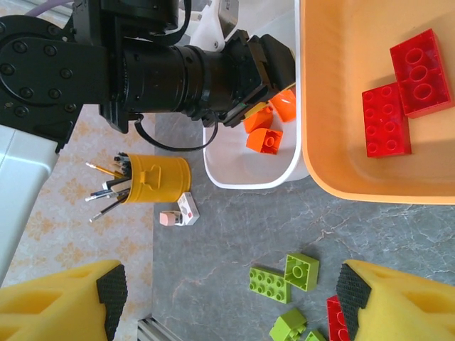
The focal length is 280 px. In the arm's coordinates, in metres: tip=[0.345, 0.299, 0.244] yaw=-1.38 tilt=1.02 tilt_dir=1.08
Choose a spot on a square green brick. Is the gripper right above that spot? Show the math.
Square green brick: at (302, 268)
Going straight down, the gripper lands at: (439, 228)
Error right in the image ≈ -0.126 m
Error up in the image ≈ -0.051 m
Image right, in the arm's axes = (cos(yaw), sin(yaw)) = (cos(-1.38), sin(-1.38)) = (0.190, -0.982)
Image up, in the arm's axes = (-sin(yaw), cos(yaw)) = (0.982, 0.190)
Move = error right × image right + error up × image up = -0.126 × (0.190, -0.982) + (-0.051) × (0.982, 0.190) = (-0.074, 0.114) m
New position = tip + move = (0.345, 0.299) + (-0.074, 0.114) = (0.271, 0.413) m
Distance to move = √((-0.074)² + 0.114²) = 0.136 m
Lined up (within 0.02 m)? 0.136 ≥ 0.02, so no
